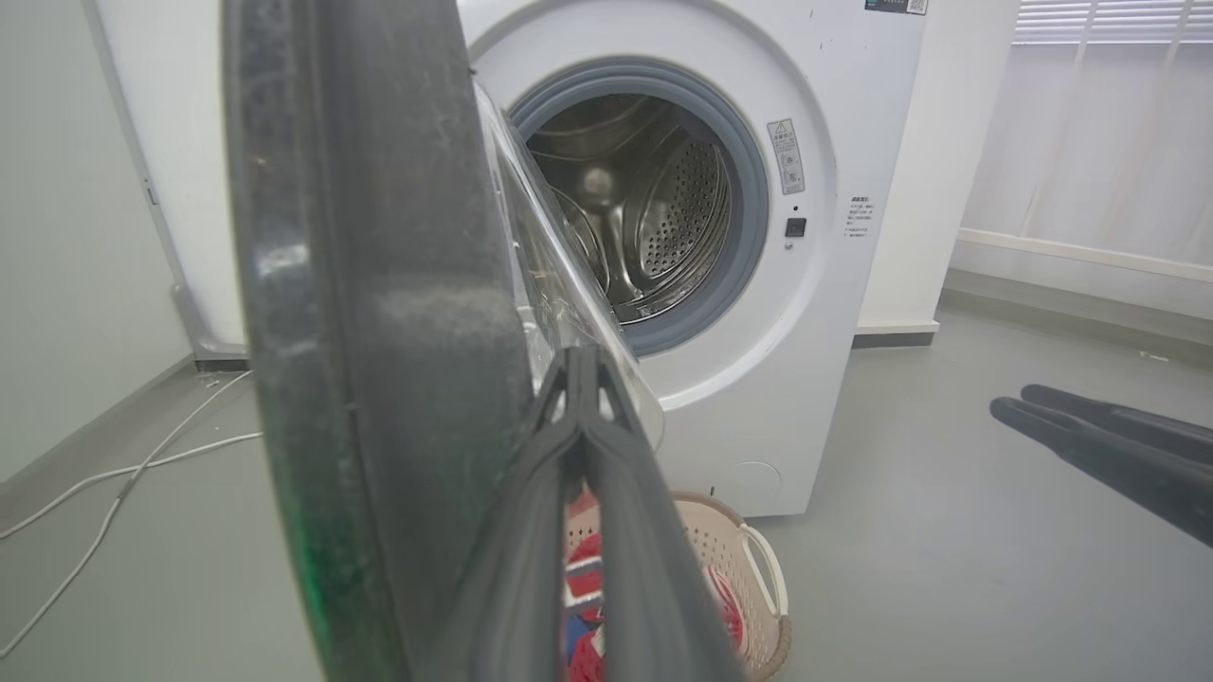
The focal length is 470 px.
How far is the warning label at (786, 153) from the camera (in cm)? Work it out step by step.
Real size ~ 7.9 cm
Edge pixels: (779, 121), (795, 191)
Apparent size = sqrt((795 - 779)**2 + (191 - 121)**2) = 72 px
Distance from the camera = focal length * real size / apparent size = 470 * 7.9 / 72 = 51.6 cm
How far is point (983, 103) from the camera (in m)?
1.048
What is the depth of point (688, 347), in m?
0.603
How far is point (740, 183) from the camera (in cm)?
52.6
